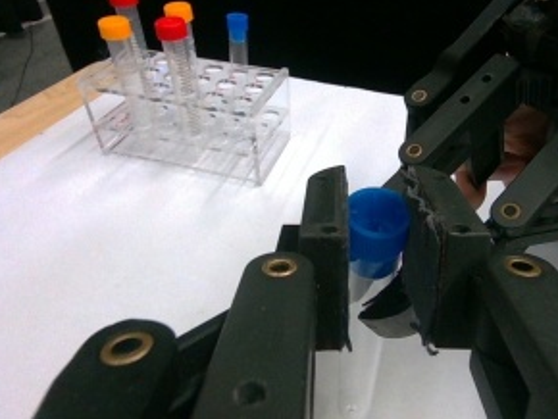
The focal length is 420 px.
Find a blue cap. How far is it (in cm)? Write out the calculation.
Position in the image: (378, 206)
Edge pixels: (379, 189), (379, 275)
Apparent size = 275 - 189 = 86 px
Physical size ≈ 2.0 cm
Depth = focal length · physical size / apparent size = 420 · 2.0 / 86 = 9.8 cm
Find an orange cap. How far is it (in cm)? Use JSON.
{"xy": [114, 24], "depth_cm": 30.3}
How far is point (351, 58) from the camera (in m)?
1.001
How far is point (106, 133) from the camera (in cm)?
39.4
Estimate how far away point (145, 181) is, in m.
0.353
